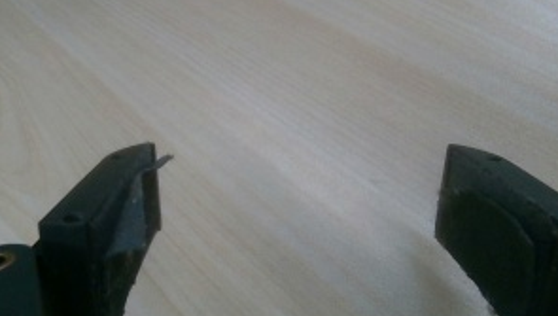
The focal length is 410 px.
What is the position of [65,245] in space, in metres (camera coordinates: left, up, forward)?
(0.034, -0.014, 0.064)

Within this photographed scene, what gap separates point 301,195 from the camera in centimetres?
14.3

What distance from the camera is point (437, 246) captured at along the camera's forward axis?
129 mm

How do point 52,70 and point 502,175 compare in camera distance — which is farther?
point 52,70

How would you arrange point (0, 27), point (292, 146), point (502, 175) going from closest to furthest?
point (502, 175) < point (292, 146) < point (0, 27)

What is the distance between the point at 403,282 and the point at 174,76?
0.121 meters

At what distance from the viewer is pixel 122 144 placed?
0.540ft

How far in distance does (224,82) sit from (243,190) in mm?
50

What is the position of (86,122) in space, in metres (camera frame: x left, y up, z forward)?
(0.083, 0.016, 0.173)

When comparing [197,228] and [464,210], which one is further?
[197,228]

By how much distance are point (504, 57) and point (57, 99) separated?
0.615 feet

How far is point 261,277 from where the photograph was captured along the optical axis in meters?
0.133

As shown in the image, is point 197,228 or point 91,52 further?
point 91,52

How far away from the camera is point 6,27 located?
0.696 feet

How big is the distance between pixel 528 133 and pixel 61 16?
0.221 meters

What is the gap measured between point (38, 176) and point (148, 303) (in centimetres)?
7.4

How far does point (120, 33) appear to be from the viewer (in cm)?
19.5

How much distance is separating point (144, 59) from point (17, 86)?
2.56 inches

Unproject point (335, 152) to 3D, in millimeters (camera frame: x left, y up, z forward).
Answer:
(-20, 2, 149)

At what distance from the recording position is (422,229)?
132 millimetres

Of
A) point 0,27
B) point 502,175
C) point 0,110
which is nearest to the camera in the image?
point 502,175

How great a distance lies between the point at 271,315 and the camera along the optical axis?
0.127m

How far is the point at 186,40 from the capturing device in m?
0.186
